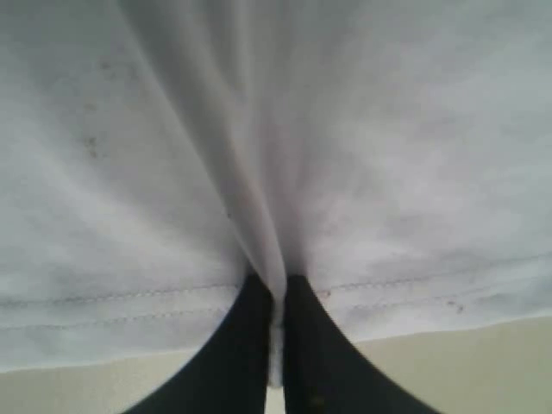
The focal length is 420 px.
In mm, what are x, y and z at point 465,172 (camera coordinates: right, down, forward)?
(53, -5, 118)

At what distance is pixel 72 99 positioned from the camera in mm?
100

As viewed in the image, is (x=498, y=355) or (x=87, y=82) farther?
(x=498, y=355)

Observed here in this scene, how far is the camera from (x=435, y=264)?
12.8 cm

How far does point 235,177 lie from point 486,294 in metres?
0.086

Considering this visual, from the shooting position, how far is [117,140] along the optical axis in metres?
0.106

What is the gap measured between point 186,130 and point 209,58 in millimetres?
18

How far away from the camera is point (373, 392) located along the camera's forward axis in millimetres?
66

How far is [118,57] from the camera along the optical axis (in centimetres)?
9.7

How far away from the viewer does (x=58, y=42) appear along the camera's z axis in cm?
9.3

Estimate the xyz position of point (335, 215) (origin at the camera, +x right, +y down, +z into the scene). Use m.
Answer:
(0.017, 0.007, 0.118)

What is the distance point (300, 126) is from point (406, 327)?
0.070 m

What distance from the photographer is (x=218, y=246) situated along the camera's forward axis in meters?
0.118

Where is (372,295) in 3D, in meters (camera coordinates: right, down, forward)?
(0.029, 0.031, 0.128)

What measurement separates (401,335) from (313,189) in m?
0.057

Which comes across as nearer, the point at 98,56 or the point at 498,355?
the point at 98,56

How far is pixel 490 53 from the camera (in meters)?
0.106

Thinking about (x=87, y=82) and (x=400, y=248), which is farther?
(x=400, y=248)

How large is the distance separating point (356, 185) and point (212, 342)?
0.187 feet

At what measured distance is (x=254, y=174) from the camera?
111 millimetres

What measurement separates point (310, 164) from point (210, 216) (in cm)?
3.0
